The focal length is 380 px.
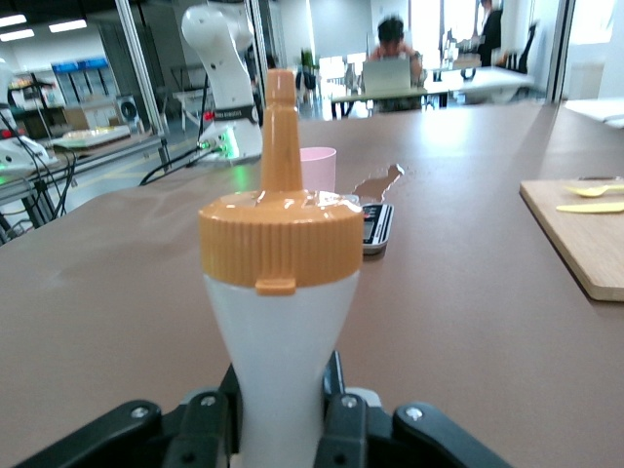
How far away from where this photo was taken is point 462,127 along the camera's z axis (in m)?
1.196

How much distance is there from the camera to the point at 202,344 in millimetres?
361

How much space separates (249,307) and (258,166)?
0.935 m

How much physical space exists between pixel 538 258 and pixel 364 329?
23.6 centimetres

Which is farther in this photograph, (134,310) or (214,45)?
(214,45)

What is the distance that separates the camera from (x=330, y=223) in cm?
9.6

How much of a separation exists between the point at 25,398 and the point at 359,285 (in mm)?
328

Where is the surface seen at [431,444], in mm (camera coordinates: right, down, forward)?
(30, 53, 96)

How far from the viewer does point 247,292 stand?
0.097 meters

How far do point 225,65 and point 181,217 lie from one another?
0.517 meters

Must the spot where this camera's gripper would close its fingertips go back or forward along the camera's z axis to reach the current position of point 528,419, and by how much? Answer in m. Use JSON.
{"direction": "forward", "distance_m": 0.088}

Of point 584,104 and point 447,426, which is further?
point 584,104

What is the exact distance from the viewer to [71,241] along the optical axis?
0.645 m

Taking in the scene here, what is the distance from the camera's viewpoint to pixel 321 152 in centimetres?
53.9

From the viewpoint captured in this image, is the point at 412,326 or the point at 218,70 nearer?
the point at 412,326

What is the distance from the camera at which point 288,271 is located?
0.094 meters

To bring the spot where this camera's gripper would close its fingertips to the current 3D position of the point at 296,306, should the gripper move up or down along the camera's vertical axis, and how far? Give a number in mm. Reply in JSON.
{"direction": "up", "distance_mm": 42}

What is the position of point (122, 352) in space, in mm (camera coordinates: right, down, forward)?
(-186, 113, 364)

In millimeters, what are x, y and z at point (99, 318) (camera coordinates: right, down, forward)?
(-241, 93, 421)

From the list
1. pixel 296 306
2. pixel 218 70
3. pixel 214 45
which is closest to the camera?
pixel 296 306

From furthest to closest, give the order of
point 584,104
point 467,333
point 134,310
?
point 584,104 → point 134,310 → point 467,333

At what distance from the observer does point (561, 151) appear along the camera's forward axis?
32.31 inches

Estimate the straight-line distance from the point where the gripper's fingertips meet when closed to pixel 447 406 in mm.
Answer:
162

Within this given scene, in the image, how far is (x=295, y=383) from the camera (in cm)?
10.8

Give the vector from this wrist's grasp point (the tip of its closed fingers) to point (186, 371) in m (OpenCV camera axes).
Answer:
(-0.101, 0.060, 0.165)

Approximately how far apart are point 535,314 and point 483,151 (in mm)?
642

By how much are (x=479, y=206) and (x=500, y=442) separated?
0.425 meters
